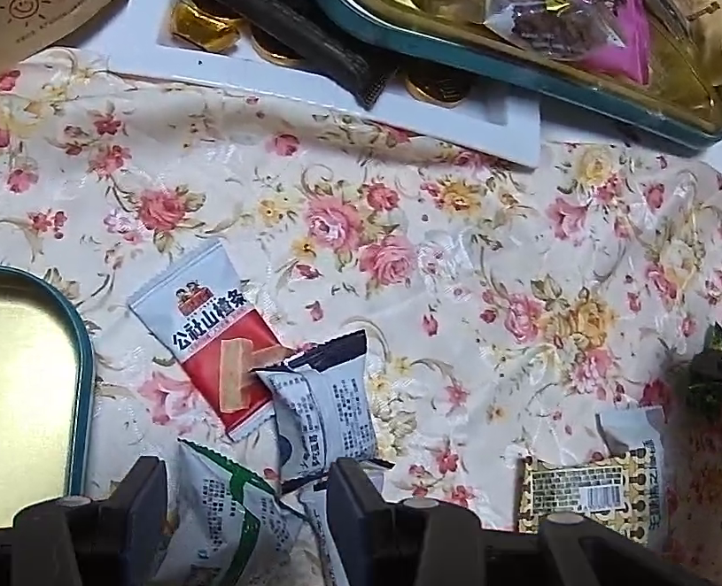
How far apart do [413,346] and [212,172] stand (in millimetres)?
123

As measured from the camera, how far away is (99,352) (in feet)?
0.861

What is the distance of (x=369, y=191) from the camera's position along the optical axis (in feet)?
1.055

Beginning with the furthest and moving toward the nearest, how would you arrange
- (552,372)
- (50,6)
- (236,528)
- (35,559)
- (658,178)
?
(658,178) → (552,372) → (50,6) → (236,528) → (35,559)

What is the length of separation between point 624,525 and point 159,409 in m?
0.220

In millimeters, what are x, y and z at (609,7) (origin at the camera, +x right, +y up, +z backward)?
(145, 159, -331)

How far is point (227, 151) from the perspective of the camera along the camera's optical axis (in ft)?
0.995

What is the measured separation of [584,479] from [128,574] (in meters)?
0.242

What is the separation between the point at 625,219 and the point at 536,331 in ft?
0.292

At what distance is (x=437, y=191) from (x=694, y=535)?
0.784 ft

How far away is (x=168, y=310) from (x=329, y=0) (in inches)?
6.30

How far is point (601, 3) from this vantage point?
0.328 meters

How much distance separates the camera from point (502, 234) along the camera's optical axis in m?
0.335

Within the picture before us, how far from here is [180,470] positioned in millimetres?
243

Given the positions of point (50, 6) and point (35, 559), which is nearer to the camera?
point (35, 559)

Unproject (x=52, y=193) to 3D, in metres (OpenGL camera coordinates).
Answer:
(-0.139, 0.047, -0.276)

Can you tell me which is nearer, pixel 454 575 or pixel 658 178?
pixel 454 575

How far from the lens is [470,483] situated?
293 millimetres

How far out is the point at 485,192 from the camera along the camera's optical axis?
34.1 centimetres

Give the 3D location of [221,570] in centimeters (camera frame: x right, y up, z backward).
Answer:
(-4.9, -10.2, -22.4)

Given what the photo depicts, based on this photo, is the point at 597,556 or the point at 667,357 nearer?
the point at 597,556

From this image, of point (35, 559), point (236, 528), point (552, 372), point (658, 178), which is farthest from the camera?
point (658, 178)

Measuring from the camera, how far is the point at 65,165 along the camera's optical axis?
0.901 ft
